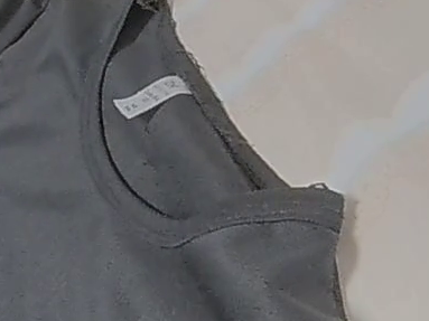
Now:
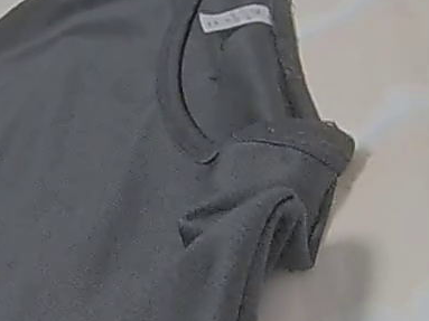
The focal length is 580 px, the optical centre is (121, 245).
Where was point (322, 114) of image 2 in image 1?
[284, 175]
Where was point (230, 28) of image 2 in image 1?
[151, 108]
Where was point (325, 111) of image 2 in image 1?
[285, 170]
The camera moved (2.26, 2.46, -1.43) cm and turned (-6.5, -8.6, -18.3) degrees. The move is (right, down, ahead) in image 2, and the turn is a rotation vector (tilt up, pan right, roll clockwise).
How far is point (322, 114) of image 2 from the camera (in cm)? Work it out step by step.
In image 1: (284, 175)
Lens distortion: too large to triangulate
Depth ≈ 20.0 cm
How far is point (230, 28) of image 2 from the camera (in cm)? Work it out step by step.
In image 1: (151, 108)
Lens distortion: too large to triangulate
Depth ≈ 24.6 cm
